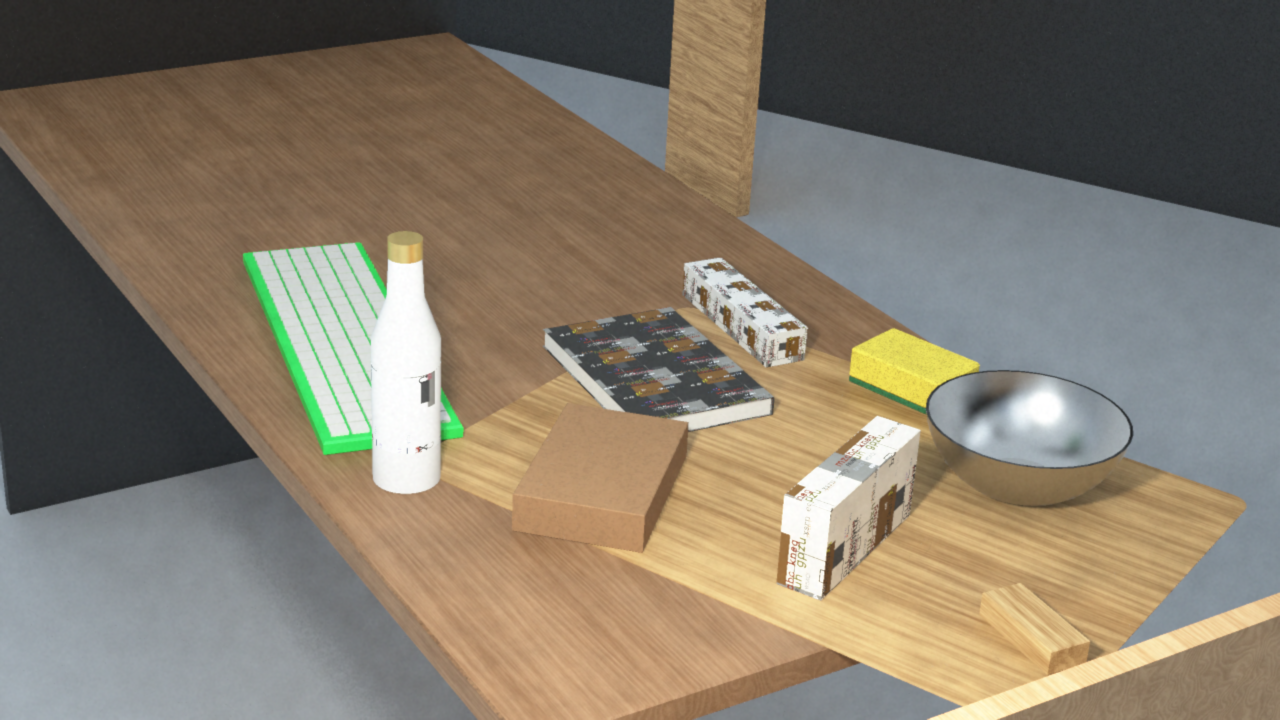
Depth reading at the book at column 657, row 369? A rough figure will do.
1.9 m
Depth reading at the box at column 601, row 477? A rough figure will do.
1.7 m
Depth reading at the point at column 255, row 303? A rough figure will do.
2.1 m
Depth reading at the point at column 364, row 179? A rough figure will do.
2.4 m
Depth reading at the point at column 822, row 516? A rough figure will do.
1.6 m
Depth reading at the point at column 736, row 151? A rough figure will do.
3.9 m
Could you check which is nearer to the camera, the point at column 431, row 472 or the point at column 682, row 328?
the point at column 431, row 472
